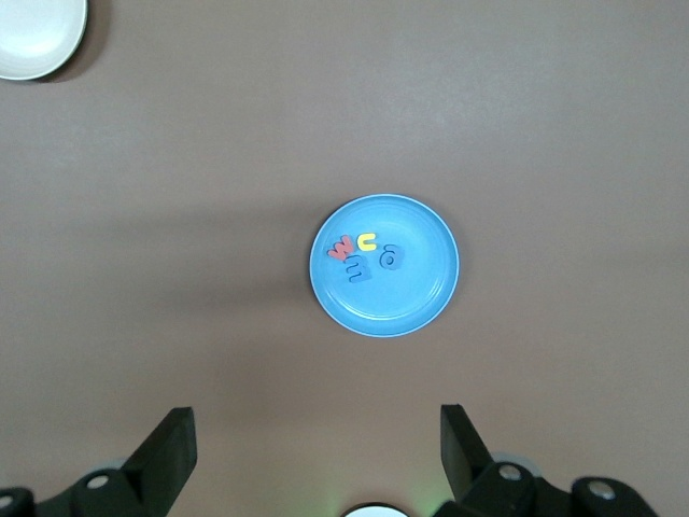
On the image's horizontal axis, does the cream plate seen at x=41, y=31 fall left or right of the blue plate seen at x=383, y=252?
Options: left | right
left
Is a gripper opening of 42 centimeters wide enough to fit around the blue plate seen at x=383, y=252?
Options: Yes | No
Yes
Starting at the cream plate seen at x=41, y=31 in the picture, would you move down or up to reach the blue plate seen at x=383, y=252?
Options: up | down
down
